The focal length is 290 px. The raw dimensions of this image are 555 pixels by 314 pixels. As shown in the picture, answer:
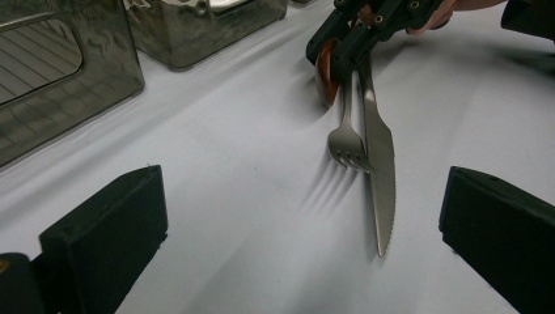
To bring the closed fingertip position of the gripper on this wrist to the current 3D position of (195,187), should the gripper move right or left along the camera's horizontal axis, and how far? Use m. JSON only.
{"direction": "left", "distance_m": 0.053}

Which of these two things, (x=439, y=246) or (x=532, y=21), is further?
(x=532, y=21)

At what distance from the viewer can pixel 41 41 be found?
0.206m

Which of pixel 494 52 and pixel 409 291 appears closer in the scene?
pixel 409 291

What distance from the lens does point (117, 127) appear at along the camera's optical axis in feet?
0.559

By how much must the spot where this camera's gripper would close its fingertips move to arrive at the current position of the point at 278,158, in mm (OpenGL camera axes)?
(-9, 6, -57)

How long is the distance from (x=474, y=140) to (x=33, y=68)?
0.308m

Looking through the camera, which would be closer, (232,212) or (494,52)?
(232,212)

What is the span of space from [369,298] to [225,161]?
0.101m

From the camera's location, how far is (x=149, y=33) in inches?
7.90

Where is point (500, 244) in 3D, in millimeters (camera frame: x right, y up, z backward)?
(53, -21, -67)

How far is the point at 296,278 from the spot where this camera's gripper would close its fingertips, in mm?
49

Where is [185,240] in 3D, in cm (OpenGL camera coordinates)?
(-4.3, -3.9, -13.2)

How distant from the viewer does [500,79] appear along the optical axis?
267 millimetres

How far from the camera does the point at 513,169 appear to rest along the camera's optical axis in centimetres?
19.0

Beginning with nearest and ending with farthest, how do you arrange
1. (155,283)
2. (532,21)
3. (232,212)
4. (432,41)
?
(155,283) → (232,212) → (532,21) → (432,41)

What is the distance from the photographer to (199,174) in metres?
0.156

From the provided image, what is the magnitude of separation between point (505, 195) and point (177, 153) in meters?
0.148

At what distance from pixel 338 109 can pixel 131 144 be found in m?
0.138

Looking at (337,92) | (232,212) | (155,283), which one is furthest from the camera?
(337,92)

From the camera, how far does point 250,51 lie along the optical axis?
24.4cm

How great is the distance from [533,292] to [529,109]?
0.248m

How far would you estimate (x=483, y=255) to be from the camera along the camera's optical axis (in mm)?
72

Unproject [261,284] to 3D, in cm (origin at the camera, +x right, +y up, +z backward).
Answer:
(-0.7, -5.5, -12.3)

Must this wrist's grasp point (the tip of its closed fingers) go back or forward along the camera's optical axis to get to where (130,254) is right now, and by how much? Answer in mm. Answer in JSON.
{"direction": "back", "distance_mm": 42}

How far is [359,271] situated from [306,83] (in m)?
0.145

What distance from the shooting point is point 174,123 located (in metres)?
0.178
